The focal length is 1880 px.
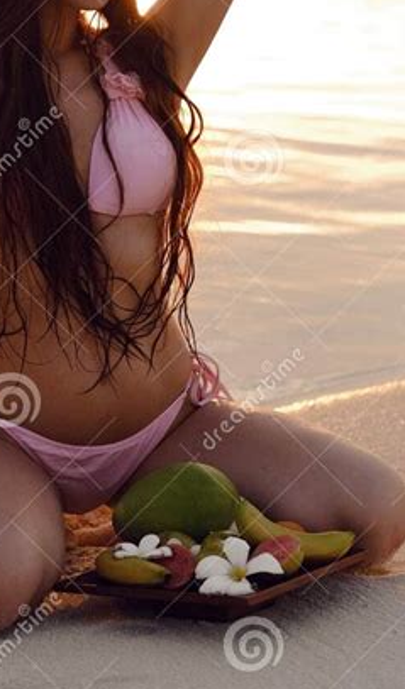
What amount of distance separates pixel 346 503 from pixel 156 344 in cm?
49

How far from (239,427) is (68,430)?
14.7 inches

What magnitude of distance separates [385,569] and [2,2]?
4.42 feet

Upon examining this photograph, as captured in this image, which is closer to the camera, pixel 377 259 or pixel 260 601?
pixel 260 601

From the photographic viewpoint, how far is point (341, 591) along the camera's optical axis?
3609 mm

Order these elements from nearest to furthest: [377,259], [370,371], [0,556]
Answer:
[0,556]
[370,371]
[377,259]

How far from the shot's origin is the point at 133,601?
11.5 ft

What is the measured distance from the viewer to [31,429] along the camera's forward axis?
3630 millimetres

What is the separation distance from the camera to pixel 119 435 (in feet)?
12.1

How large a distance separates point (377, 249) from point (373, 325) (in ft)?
2.99

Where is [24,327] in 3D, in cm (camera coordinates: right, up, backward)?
(-34, 3, -356)

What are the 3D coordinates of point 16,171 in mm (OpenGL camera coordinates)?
(-345, 320, -3463)

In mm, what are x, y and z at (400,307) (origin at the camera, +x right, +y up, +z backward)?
(650, 123, -6199)

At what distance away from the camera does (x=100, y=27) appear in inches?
146

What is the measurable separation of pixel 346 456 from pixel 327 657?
1.94 ft

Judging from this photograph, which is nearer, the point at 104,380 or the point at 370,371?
the point at 104,380

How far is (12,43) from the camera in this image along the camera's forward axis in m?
3.49

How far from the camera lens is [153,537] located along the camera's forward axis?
3.49 meters

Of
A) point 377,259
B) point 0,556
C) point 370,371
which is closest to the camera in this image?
point 0,556

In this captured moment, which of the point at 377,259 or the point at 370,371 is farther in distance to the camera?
the point at 377,259

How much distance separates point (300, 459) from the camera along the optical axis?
3.77m

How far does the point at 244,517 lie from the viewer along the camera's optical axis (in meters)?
3.61

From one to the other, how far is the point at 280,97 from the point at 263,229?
330cm
